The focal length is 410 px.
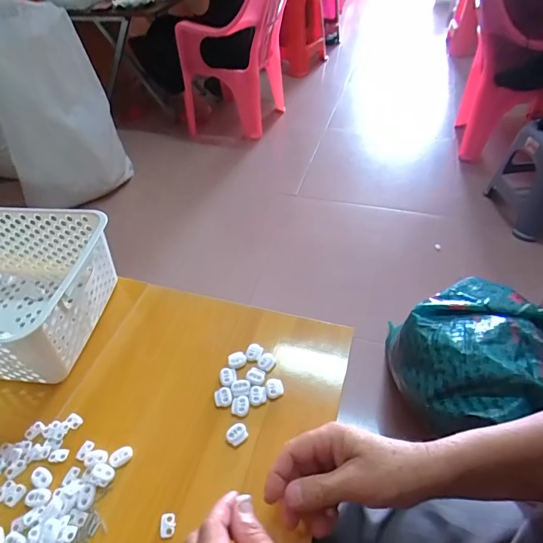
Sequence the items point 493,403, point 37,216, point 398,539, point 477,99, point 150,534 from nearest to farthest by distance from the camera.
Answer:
point 150,534
point 398,539
point 37,216
point 493,403
point 477,99

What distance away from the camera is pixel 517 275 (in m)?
1.67

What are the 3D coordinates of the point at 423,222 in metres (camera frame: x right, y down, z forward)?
(0.581, -0.190, 1.540)

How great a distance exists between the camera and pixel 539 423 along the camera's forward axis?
0.36 m

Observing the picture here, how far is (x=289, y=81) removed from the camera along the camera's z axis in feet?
7.02

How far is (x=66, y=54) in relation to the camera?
1.23 metres

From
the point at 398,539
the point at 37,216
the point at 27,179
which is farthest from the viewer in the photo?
the point at 27,179

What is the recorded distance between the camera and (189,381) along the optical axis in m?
0.51

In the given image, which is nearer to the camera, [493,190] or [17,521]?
[17,521]

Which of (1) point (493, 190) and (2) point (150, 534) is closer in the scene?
(2) point (150, 534)

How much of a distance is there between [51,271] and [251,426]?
38.1 cm

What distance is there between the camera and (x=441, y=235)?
5.223 ft

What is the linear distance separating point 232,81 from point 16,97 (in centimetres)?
80.3

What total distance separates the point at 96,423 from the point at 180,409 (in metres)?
0.09

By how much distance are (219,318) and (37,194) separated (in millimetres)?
1297

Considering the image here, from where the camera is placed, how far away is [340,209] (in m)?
1.61

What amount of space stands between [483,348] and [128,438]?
616mm

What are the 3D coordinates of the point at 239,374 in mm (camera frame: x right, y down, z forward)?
(-38, 122, 495)

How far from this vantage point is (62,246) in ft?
1.90

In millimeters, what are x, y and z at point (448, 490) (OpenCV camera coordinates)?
(150, 184, 352)

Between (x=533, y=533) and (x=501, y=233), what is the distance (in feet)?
4.45

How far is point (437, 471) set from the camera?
1.128 feet

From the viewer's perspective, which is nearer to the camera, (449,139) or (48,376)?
(48,376)
